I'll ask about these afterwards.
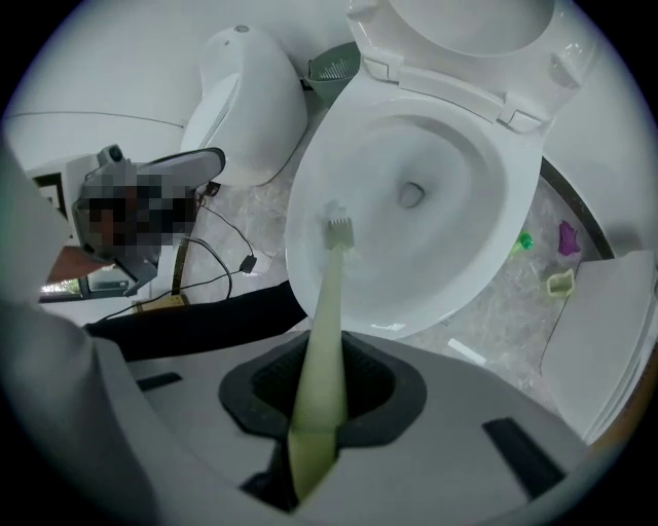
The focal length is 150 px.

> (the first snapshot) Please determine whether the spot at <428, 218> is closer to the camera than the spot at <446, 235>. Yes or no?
No
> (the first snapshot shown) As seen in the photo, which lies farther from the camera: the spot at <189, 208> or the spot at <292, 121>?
The spot at <292, 121>
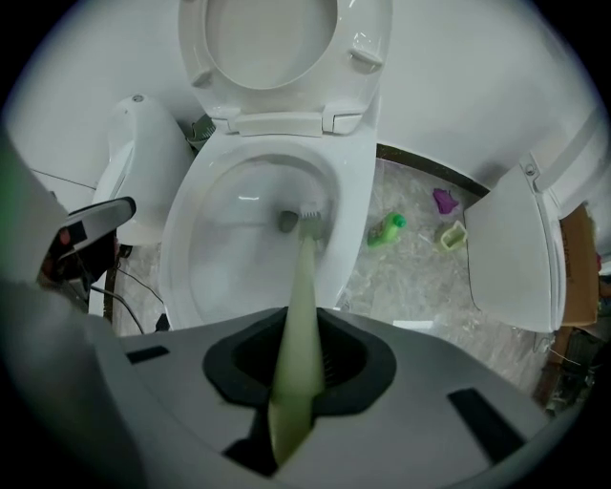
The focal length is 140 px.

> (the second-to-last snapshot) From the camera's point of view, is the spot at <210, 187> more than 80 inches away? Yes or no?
No
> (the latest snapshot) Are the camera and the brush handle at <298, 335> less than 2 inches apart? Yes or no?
No
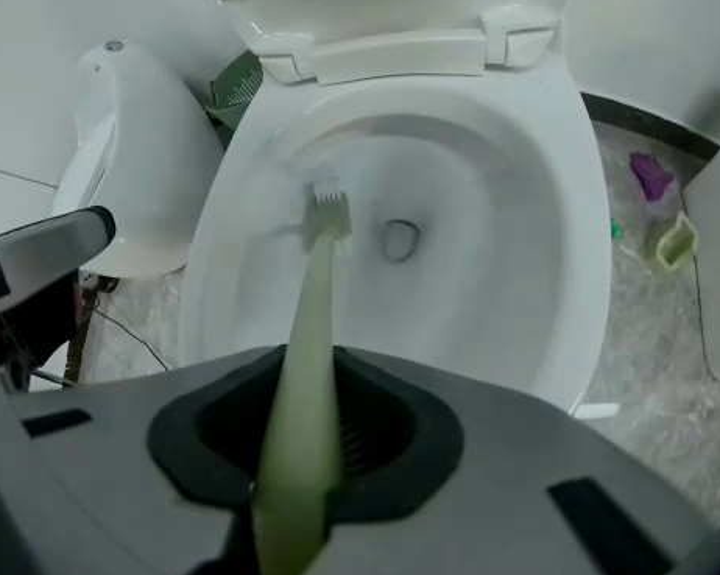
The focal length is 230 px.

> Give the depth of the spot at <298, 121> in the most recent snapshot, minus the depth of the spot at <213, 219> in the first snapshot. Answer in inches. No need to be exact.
-31 inches
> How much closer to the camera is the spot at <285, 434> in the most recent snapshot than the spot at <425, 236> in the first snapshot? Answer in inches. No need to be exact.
10 inches
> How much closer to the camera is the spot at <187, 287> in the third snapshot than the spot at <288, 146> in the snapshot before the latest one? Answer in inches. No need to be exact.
3 inches
